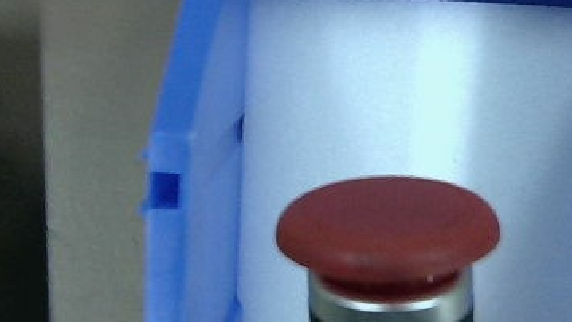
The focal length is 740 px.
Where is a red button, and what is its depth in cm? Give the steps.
Pixel: (362, 231)
Edges: (278, 231), (499, 231)
Size in the image = 499 - 278 = 221 px
Real size ~ 4.2 cm
Distance from the camera = focal length * real size / size in the image = 740 * 4.2 / 221 = 14.1 cm
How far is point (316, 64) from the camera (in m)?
0.305
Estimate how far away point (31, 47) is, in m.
0.337
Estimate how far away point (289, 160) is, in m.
0.311
